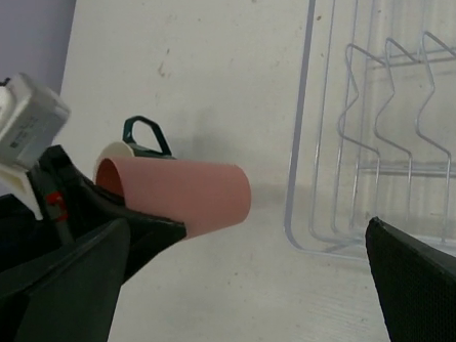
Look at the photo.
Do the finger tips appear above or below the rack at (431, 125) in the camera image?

Below.

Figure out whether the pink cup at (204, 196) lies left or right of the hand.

Left.

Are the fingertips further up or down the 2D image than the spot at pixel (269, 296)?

Up.

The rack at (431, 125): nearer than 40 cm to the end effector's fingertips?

Yep.

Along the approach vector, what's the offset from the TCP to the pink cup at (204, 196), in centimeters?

12.4 cm.

